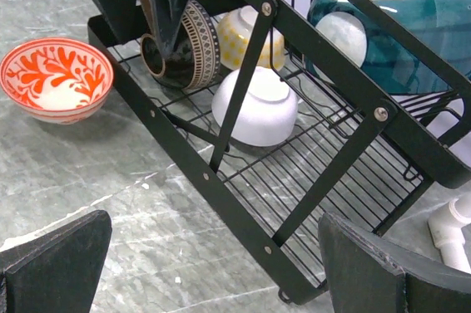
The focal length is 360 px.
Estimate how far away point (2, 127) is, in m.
0.40
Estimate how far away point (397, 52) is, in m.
0.20
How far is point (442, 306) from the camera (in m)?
0.06
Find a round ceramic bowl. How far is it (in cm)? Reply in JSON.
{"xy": [56, 71], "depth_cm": 43.2}
